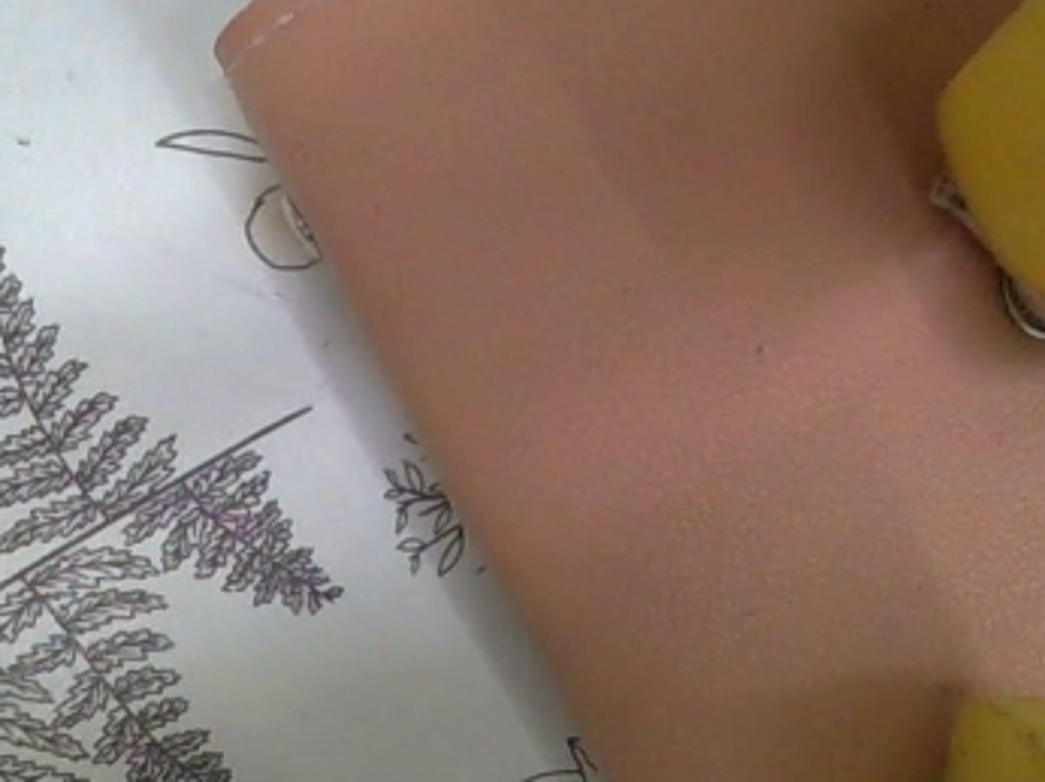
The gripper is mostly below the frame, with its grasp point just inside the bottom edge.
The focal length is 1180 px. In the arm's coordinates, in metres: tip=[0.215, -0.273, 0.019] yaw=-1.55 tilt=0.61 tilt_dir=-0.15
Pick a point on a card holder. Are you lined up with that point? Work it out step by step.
Card holder: at (696, 279)
Where the gripper would land if lowered straight down: (417, 755)
Offset right in the image ~ 0.022 m
Offset up in the image ~ 0.039 m
Image right, in the arm's axes = (cos(yaw), sin(yaw)) = (cos(-1.55), sin(-1.55)) = (0.021, -1.000)
Image up, in the arm's axes = (-sin(yaw), cos(yaw)) = (1.000, 0.021)
Move = offset right * image right + offset up * image up = 0.022 * (0.021, -1.000) + 0.039 * (1.000, 0.021) = (0.039, -0.021) m
New position = tip + move = (0.215, -0.273) + (0.039, -0.021) = (0.254, -0.294) m
Length of the move = sqrt(0.039**2 + (-0.021)**2) = 0.044 m
Lined up (within 0.02 m)? 0.044 >= 0.02, so no
